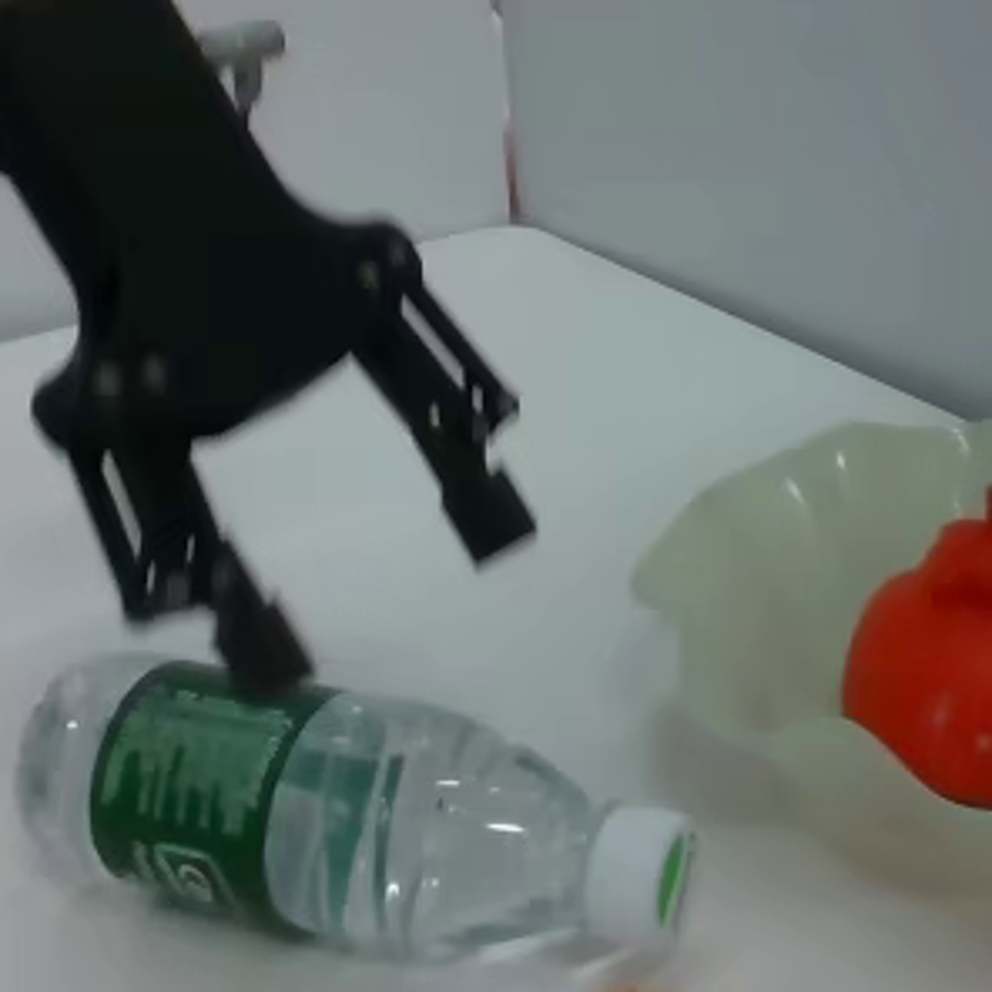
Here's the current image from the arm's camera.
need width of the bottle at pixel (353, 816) 6.3 cm.
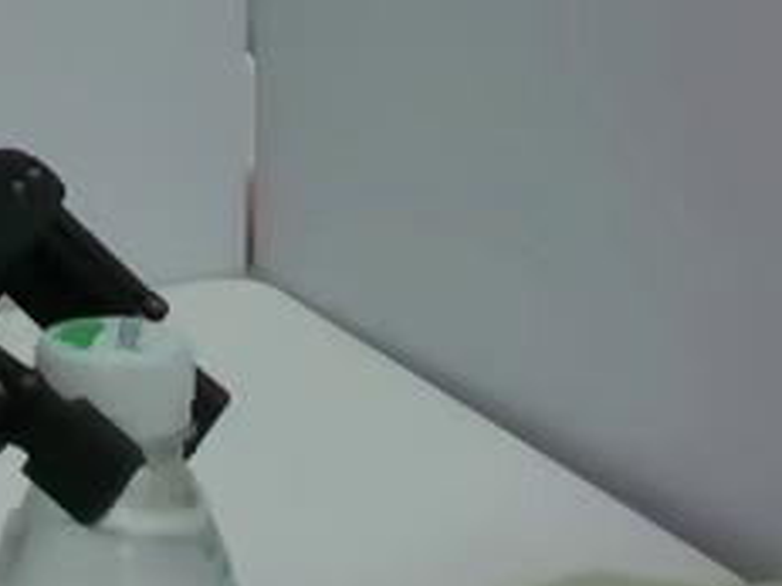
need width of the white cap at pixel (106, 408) 3.3 cm.
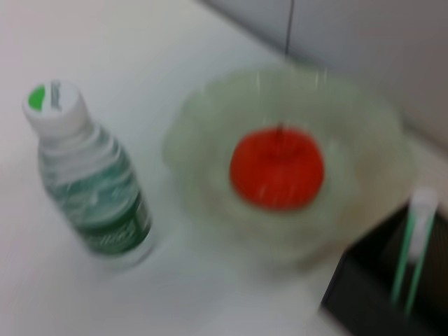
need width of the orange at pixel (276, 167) 8.2 cm.
